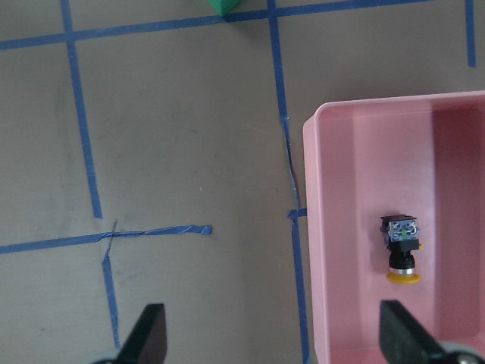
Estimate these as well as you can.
The yellow cap at (x=396, y=278) is to the right of the end effector, true? Answer: yes
Robot, how far forward along the tool axis is the yellow cap at (x=396, y=278) from your fingertips (metres)? Digits only. Answer: 0.249
